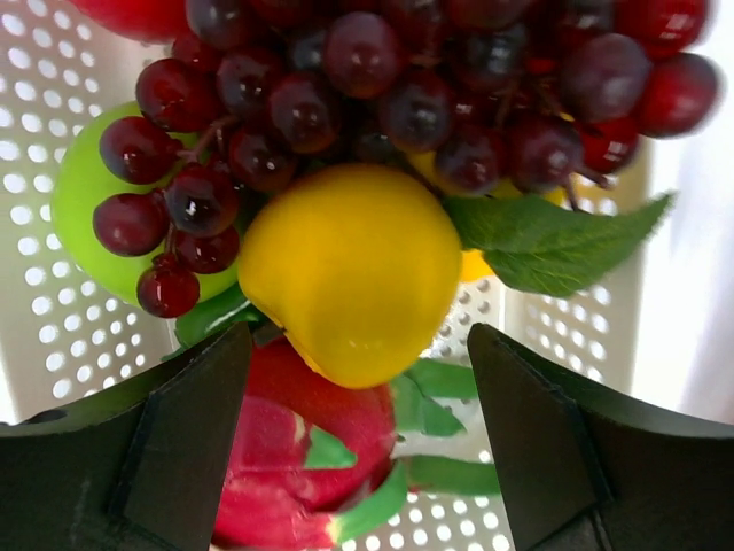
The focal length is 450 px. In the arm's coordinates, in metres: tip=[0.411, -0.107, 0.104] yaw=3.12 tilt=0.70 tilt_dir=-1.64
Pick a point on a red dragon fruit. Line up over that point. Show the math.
Red dragon fruit: at (298, 448)
Going straight down, the gripper lands at: (363, 337)
Gap right in the picture ≈ -0.022 m
Gap up in the picture ≈ -0.042 m
Picture right, in the arm's axes = (cos(yaw), sin(yaw)) = (cos(3.12), sin(3.12)) = (-1.000, 0.022)
Picture up, in the arm's axes = (-sin(yaw), cos(yaw)) = (-0.022, -1.000)
Move = gap right × picture right + gap up × picture up = -0.022 × (-1.000, 0.022) + (-0.042) × (-0.022, -1.000) = (0.023, 0.042) m
Target = tip + move = (0.411, -0.107) + (0.023, 0.042) = (0.434, -0.065) m
Distance to move = √(0.023² + 0.042²) = 0.048 m
Lined up before moving (within 0.02 m)? 0.048 ≥ 0.02, so no
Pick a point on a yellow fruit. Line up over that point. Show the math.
Yellow fruit: at (350, 270)
Going straight down, the gripper lands at: (363, 337)
Gap right in the picture ≈ -0.005 m
Gap up in the picture ≈ 0.024 m
Picture right, in the arm's axes = (cos(yaw), sin(yaw)) = (cos(3.12), sin(3.12)) = (-1.000, 0.022)
Picture up, in the arm's axes = (-sin(yaw), cos(yaw)) = (-0.022, -1.000)
Move = gap right × picture right + gap up × picture up = -0.005 × (-1.000, 0.022) + 0.024 × (-0.022, -1.000) = (0.004, -0.024) m
Target = tip + move = (0.411, -0.107) + (0.004, -0.024) = (0.415, -0.131) m
Distance to move = √(0.004² + (-0.024)²) = 0.024 m
Lined up before moving (within 0.02 m)? 0.024 ≥ 0.02, so no
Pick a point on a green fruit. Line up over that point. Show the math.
Green fruit: at (80, 195)
Going straight down, the gripper lands at: (363, 337)
Gap right in the picture ≈ -0.097 m
Gap up in the picture ≈ 0.045 m
Picture right, in the arm's axes = (cos(yaw), sin(yaw)) = (cos(3.12), sin(3.12)) = (-1.000, 0.022)
Picture up, in the arm's axes = (-sin(yaw), cos(yaw)) = (-0.022, -1.000)
Move = gap right × picture right + gap up × picture up = -0.097 × (-1.000, 0.022) + 0.045 × (-0.022, -1.000) = (0.096, -0.047) m
Target = tip + move = (0.411, -0.107) + (0.096, -0.047) = (0.507, -0.154) m
Distance to move = √(0.096² + (-0.047)²) = 0.107 m
Lined up before moving (within 0.02 m)? 0.107 ≥ 0.02, so no
